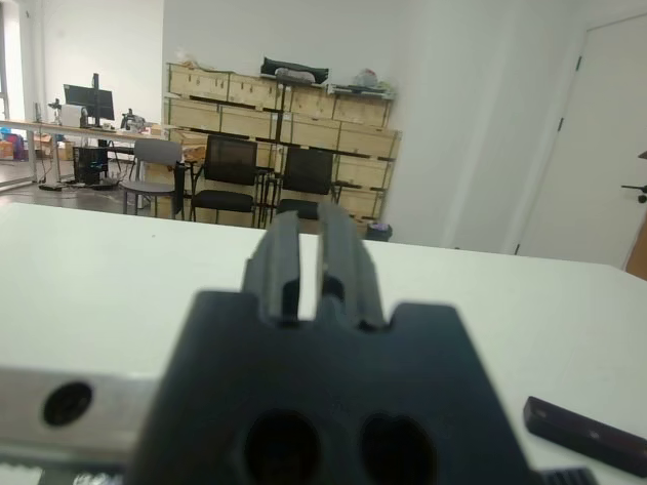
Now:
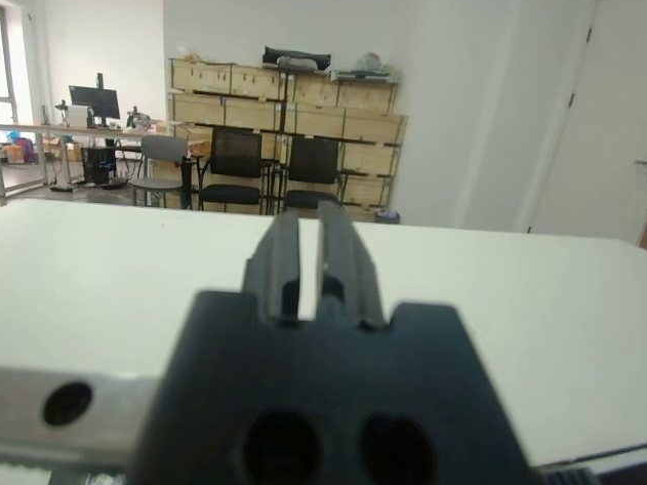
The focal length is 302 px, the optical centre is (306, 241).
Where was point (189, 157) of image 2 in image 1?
[182, 162]
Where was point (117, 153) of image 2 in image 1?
[109, 153]
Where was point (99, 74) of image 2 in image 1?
[96, 74]
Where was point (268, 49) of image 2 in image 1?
[267, 60]
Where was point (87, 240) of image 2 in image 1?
[75, 247]
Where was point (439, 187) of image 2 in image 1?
[430, 202]
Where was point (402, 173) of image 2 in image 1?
[395, 187]
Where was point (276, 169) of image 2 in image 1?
[270, 178]
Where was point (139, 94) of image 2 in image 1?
[135, 97]
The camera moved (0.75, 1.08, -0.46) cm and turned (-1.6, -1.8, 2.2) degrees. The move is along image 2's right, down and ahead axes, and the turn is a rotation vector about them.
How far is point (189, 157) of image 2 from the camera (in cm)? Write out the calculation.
Match in image 1: (182, 162)
Lens distortion: small
Corrected for the turn = (182, 162) rotated by (1.6, 1.8, -2.2) degrees = (189, 159)
Parallax in y = 159 - 157 = 2 px, too small to triangulate
Estimated depth ≈ 217.0 cm
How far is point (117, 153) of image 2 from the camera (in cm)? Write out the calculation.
Match in image 1: (109, 153)
Lens distortion: small
Corrected for the turn = (109, 153) rotated by (1.6, 1.8, -2.2) degrees = (117, 153)
Parallax in x = 117 - 117 = 0 px, too small to triangulate
Estimated depth ≈ 365.8 cm
